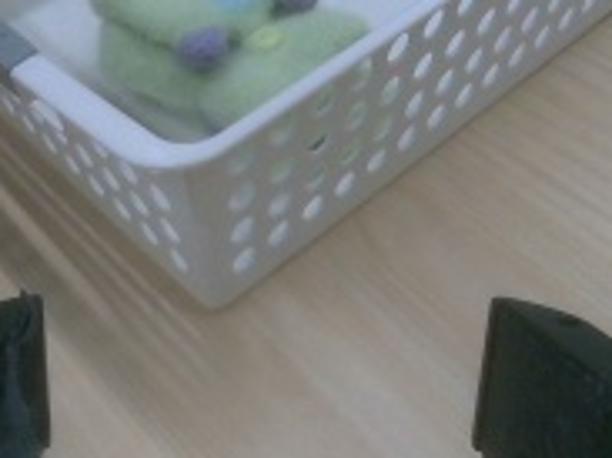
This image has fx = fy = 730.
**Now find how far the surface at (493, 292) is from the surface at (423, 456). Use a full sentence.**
The actual distance between the surface at (423, 456) and the surface at (493, 292) is close to 6.3cm.

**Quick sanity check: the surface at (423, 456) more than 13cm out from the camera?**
Yep.

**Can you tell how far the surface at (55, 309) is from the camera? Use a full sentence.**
From where the picture was taken, the surface at (55, 309) is about 24.0cm away.

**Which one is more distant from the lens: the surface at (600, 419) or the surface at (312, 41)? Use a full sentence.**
Of the two, the surface at (600, 419) and the surface at (312, 41), the farther is the surface at (312, 41).

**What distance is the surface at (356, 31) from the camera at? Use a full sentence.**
The range from the camera to the surface at (356, 31) is 26.6cm.

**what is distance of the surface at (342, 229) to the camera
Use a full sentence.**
As far as I can tell, the surface at (342, 229) is 26.3cm from the camera.

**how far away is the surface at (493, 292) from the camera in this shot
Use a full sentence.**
The camera sees the surface at (493, 292) at a depth of 24.8cm.

